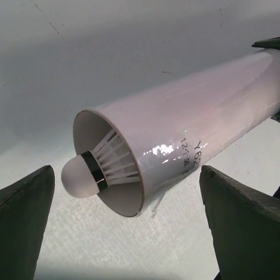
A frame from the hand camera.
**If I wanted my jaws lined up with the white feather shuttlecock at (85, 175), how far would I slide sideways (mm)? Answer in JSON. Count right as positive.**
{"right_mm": -22}

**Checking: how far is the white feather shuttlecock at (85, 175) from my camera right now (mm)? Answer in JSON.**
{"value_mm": 134}

